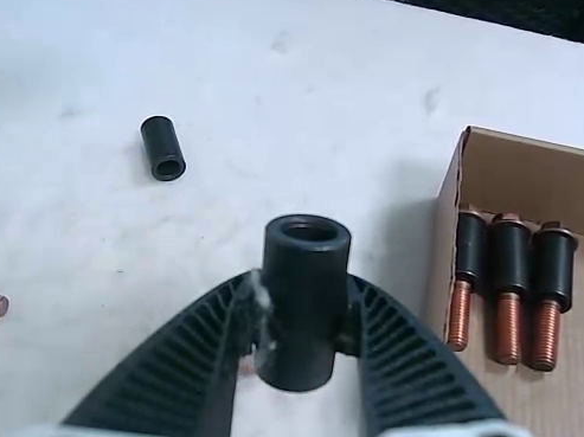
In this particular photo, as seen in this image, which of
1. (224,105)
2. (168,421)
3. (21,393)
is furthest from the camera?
(224,105)

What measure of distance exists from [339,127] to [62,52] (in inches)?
7.24

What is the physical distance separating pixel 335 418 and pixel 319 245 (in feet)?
0.379

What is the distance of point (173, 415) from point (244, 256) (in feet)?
0.554

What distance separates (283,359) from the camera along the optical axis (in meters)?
0.128

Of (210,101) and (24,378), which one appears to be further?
(210,101)

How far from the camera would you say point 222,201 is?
27.6 centimetres

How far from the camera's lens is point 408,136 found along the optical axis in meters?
0.318

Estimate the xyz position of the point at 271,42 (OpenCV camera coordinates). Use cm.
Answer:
(-1.4, -12.3, 37.1)

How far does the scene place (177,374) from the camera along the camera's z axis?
0.097 metres

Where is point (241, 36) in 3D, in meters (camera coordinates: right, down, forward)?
(-0.036, -0.128, 0.373)

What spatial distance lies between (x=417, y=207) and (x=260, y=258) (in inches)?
3.55

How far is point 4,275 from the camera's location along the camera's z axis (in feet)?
0.795

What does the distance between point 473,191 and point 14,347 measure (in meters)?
0.218

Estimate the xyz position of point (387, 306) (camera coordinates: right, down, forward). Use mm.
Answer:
(21, 19, 118)

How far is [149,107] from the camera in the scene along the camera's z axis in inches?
12.55

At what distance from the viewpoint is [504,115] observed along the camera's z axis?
1.108ft

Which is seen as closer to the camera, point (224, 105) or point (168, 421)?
point (168, 421)

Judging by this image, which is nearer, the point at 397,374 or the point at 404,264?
the point at 397,374

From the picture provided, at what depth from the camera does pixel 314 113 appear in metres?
0.326

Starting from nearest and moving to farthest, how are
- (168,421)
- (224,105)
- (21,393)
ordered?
1. (168,421)
2. (21,393)
3. (224,105)

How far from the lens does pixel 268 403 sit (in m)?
0.212

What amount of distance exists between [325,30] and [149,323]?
252 millimetres
